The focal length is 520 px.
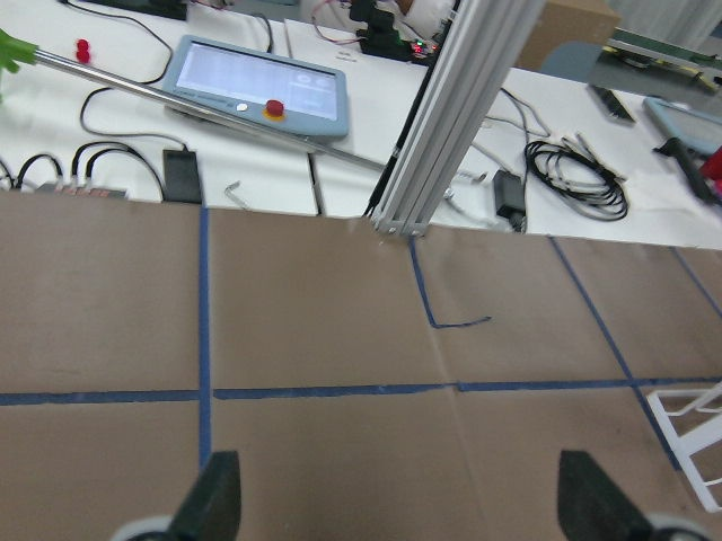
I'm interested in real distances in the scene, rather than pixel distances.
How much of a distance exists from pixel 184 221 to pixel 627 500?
0.52 metres

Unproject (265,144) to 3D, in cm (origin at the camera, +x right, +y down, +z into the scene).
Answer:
(-14.6, -19.0, 77.7)

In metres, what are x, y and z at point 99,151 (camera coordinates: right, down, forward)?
(-0.326, -0.150, 0.645)

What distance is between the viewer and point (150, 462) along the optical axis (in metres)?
0.41

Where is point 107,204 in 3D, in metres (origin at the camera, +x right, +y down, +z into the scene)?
(-0.265, -0.071, 0.541)

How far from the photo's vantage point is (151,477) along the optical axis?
0.41 m

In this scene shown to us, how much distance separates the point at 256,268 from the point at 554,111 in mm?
814

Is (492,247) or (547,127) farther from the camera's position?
(547,127)

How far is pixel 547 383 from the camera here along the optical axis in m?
0.56

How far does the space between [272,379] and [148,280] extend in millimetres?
155

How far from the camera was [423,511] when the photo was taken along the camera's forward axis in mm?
447

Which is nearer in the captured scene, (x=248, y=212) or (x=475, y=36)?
(x=475, y=36)

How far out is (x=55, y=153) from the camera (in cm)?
63.6

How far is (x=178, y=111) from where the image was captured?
0.76 meters

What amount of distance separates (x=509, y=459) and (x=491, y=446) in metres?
0.02

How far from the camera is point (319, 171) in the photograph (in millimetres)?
773

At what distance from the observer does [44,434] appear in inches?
15.84

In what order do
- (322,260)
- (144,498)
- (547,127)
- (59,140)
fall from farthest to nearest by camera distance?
(547,127) > (59,140) > (322,260) > (144,498)

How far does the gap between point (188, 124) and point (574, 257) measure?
0.57 m

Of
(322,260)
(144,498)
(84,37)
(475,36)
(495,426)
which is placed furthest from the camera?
(84,37)

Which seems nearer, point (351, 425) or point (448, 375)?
point (351, 425)

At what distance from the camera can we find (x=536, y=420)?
533mm
